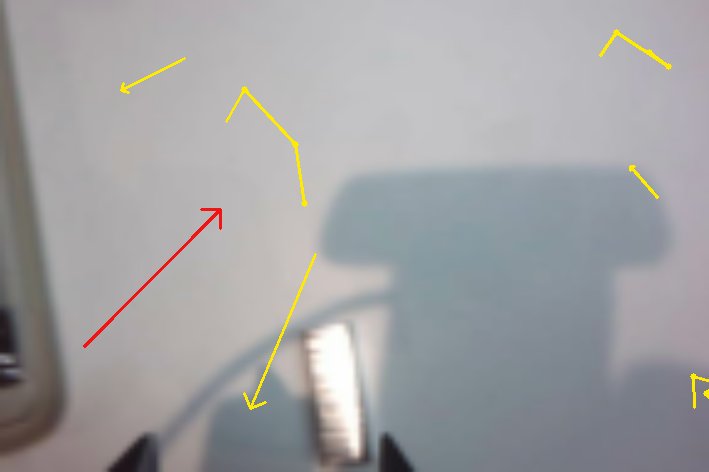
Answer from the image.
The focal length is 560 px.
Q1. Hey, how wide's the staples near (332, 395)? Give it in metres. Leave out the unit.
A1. 0.014

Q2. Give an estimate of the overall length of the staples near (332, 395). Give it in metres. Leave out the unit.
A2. 0.035

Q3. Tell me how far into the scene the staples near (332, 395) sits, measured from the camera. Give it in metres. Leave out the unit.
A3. 0.144

